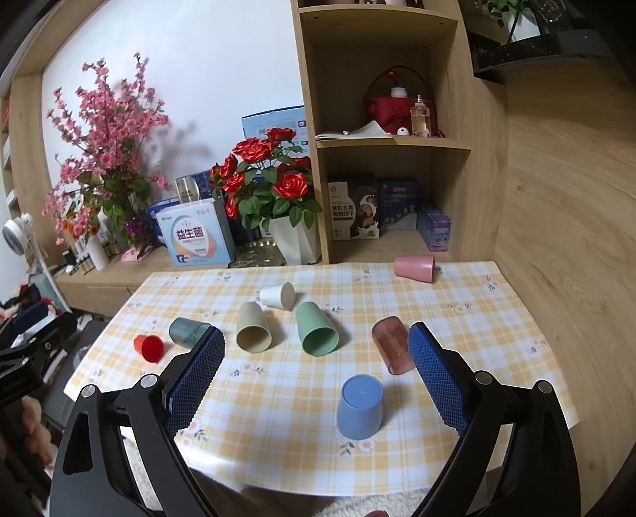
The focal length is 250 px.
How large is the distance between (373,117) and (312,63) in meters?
0.280

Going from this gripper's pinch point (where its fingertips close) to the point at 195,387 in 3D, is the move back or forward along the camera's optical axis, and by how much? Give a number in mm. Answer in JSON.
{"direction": "back", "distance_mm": 50}

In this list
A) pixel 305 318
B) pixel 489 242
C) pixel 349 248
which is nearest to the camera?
pixel 305 318

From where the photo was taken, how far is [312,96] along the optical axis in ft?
1.654

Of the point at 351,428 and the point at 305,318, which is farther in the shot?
the point at 305,318

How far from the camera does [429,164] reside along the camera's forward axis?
0.828 meters

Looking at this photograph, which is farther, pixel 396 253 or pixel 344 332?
pixel 396 253

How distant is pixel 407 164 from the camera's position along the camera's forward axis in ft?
2.787

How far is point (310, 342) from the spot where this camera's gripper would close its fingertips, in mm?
362

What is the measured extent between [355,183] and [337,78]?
41.5 centimetres

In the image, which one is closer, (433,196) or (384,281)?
(384,281)

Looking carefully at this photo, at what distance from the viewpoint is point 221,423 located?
0.335m

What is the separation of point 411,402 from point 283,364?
9.69 inches

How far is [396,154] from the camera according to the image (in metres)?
0.836

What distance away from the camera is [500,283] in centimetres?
54.6

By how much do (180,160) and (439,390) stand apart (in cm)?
122.8

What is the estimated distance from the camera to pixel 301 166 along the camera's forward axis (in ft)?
2.185

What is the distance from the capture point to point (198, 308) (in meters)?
0.618

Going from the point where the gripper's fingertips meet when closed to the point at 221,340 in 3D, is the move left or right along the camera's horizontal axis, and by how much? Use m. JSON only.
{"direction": "left", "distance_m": 0.045}

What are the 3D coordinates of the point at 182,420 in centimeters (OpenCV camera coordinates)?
(-4.7, 5.6, 6.5)

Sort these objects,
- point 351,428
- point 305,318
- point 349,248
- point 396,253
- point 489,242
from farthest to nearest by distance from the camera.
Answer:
point 349,248
point 396,253
point 489,242
point 305,318
point 351,428

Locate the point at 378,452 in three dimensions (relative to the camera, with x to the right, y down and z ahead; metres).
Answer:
(0.095, 0.277, 0.275)

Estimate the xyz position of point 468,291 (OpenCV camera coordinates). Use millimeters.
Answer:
(401, 72, 546)

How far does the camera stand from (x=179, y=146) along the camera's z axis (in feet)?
3.017

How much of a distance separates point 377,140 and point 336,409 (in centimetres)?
56.3

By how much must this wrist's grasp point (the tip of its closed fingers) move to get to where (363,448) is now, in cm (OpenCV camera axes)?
(7.3, 23.7, 15.6)

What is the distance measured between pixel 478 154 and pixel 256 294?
709 mm
